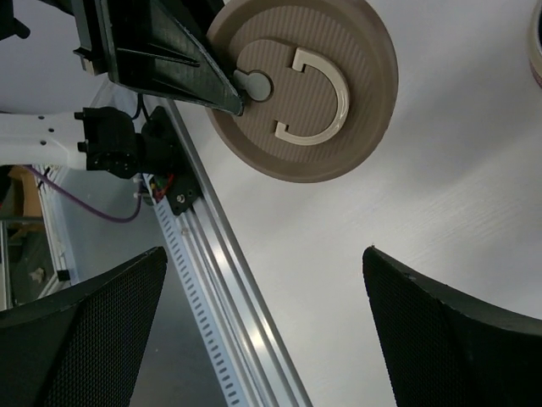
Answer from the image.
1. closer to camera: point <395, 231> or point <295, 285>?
Point <395, 231>
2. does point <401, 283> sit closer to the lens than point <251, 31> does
Yep
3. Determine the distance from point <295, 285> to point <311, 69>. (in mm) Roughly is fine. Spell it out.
Two hundred eighty-three millimetres
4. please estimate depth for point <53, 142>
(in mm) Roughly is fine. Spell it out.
Four hundred eleven millimetres
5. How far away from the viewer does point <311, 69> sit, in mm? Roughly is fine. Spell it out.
One hundred seventy-four millimetres
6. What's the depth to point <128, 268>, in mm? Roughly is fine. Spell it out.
One hundred thirteen millimetres
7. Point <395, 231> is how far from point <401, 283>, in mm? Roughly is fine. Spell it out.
Two hundred thirty-eight millimetres
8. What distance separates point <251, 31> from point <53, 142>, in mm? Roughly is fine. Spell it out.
Three hundred fifty-one millimetres
